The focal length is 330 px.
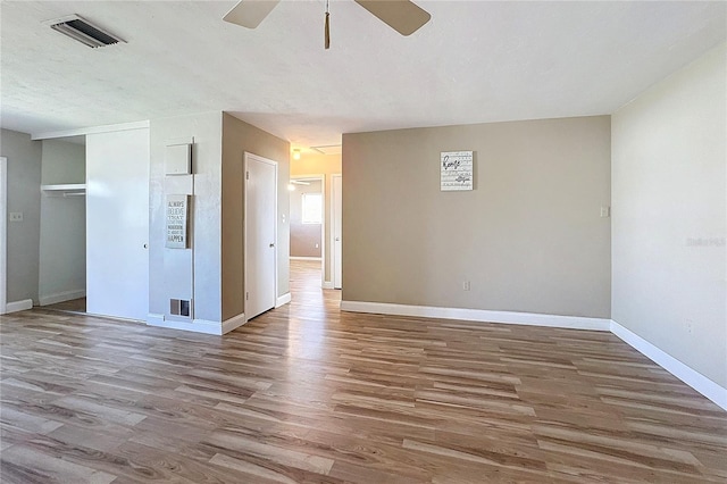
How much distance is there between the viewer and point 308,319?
445cm

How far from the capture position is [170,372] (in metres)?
2.88

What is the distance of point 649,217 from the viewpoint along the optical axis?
319 cm

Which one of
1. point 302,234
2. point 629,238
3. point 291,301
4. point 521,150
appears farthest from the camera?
point 302,234

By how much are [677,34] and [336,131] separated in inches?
136

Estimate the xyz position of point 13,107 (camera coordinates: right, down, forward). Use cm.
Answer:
(-394, -151, 371)

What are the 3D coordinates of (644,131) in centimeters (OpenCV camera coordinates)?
(278, -110, 326)

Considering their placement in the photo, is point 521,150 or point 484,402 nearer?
point 484,402

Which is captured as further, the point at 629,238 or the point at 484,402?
the point at 629,238

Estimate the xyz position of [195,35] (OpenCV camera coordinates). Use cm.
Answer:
(-113, -139, 221)

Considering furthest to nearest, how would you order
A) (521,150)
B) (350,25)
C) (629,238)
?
1. (521,150)
2. (629,238)
3. (350,25)

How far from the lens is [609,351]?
11.0ft

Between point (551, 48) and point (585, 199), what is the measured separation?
2316 millimetres

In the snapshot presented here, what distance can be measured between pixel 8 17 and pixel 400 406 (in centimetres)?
356

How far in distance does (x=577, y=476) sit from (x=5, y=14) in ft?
13.7

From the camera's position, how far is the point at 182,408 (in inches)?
91.0

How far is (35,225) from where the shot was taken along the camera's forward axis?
197 inches

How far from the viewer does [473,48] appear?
236 centimetres

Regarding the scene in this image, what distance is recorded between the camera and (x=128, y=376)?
279 centimetres

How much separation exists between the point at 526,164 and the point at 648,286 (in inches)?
73.5

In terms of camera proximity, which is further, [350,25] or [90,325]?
[90,325]

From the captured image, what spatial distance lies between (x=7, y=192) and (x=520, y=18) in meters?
6.57

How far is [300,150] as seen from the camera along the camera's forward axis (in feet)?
19.4
